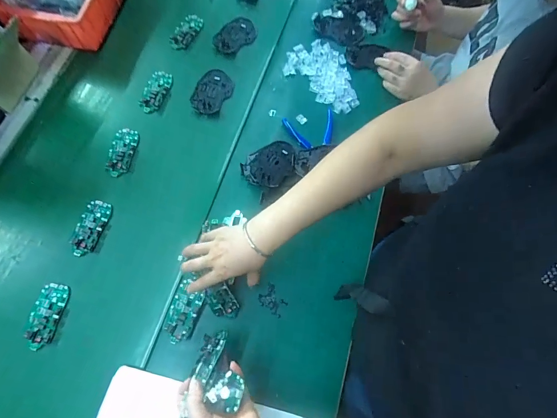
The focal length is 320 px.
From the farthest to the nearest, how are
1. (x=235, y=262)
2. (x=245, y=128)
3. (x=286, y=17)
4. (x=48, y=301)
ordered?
(x=286, y=17) > (x=245, y=128) > (x=48, y=301) > (x=235, y=262)

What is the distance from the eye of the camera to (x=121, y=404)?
47.4 cm

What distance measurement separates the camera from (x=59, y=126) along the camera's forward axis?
25.13 inches

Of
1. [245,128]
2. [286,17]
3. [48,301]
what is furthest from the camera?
[286,17]

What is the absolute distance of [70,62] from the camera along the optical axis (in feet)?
2.259

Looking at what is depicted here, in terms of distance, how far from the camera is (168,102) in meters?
0.655

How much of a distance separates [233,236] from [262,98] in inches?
13.19

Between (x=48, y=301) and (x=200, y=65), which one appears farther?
(x=200, y=65)

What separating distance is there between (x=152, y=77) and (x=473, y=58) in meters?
0.698

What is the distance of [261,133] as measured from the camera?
63.5 cm

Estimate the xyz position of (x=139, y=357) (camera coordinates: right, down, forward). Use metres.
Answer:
(-0.227, 0.242, 0.526)

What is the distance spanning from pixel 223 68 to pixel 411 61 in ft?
1.283

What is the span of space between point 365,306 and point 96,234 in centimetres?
45.9

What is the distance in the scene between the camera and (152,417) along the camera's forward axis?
0.475 metres

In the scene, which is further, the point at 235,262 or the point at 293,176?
the point at 293,176

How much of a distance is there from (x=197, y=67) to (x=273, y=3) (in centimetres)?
24.5

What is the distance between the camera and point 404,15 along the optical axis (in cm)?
70.7

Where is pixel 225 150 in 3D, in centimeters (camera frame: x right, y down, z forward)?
(-10.9, -11.9, 65.4)

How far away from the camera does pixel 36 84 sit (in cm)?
67.5

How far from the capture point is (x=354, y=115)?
0.668 meters

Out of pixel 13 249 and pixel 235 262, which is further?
pixel 13 249

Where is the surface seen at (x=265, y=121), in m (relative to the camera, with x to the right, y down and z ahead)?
(-0.026, -0.179, 0.657)

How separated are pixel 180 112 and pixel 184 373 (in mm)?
476
